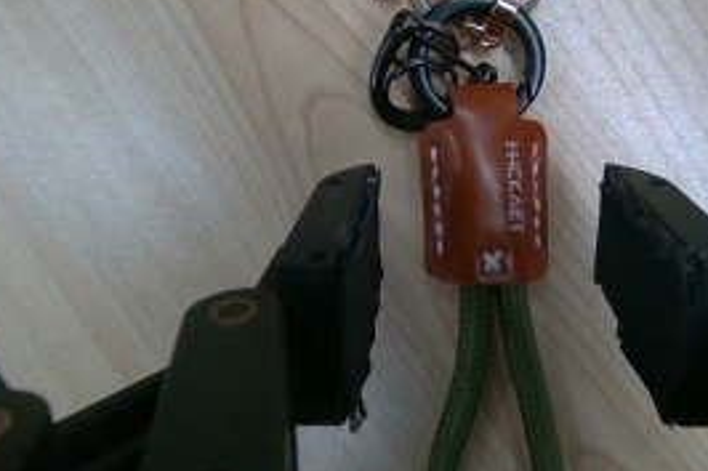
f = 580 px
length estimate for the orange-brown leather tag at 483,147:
3.9 centimetres
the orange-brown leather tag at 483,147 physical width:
2.4 centimetres
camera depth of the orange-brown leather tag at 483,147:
11.3 centimetres
